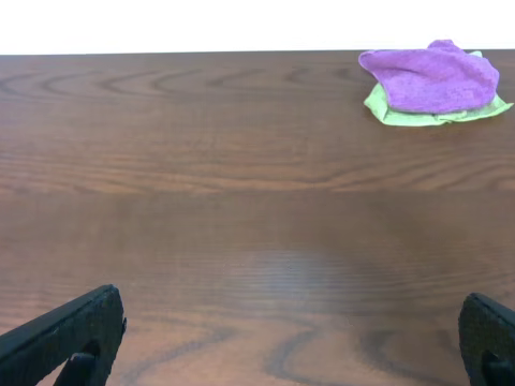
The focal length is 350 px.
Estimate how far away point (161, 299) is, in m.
0.37
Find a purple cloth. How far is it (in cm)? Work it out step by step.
Position in the image: (438, 80)
Edges: (382, 85), (494, 69)
Size in the image = √((494 - 382)² + (85 - 69)²) = 113 px
Actual size ≈ 17.0 cm
Distance = focal length · actual size / size in the image = 350 · 17.0 / 113 = 52.7 cm
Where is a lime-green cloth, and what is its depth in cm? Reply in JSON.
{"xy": [395, 118], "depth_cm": 54.1}
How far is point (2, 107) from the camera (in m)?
0.58
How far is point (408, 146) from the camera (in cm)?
51.2
